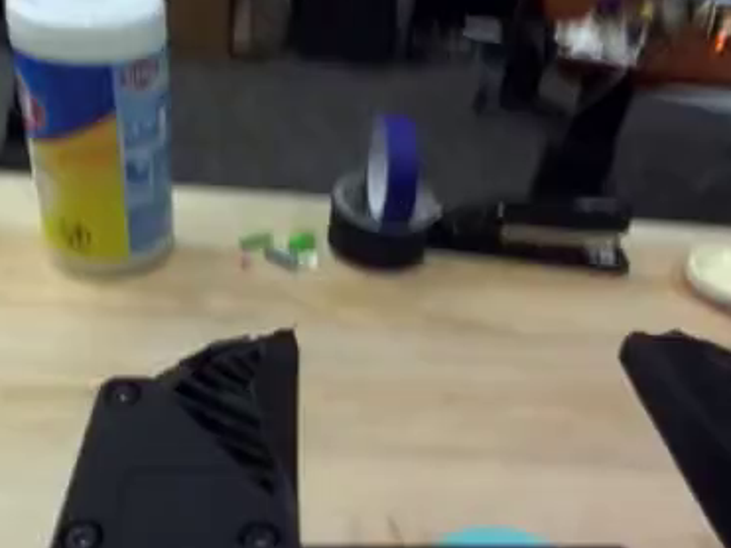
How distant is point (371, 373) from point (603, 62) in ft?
3.631

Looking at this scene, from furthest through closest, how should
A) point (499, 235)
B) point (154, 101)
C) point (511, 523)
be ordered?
point (499, 235)
point (154, 101)
point (511, 523)

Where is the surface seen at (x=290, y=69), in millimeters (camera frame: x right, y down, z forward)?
(-332, -891, 3150)

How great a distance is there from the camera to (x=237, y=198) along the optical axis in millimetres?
698

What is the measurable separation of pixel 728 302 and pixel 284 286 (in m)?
0.385

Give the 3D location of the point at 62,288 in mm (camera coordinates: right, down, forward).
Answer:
(-245, 12, 560)

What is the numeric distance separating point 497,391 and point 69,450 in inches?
12.04

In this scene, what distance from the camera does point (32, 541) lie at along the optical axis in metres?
0.393

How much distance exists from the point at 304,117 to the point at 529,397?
2.399 m

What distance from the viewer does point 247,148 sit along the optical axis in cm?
256.3

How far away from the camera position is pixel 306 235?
2.171 feet

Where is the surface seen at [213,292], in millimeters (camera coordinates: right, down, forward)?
(-126, 16, 585)

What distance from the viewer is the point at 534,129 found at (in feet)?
9.715

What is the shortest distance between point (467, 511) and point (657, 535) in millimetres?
120

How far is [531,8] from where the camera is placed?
1.781 metres

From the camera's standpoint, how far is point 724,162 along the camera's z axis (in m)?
2.816

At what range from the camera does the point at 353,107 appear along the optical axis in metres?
2.926

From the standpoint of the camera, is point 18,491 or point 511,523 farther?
point 511,523

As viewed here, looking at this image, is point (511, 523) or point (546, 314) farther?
point (546, 314)

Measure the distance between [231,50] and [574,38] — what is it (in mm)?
2022

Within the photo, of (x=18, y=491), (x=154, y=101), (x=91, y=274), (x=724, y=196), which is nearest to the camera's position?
(x=18, y=491)

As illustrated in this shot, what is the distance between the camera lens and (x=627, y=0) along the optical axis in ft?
5.145

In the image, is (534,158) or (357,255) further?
(534,158)
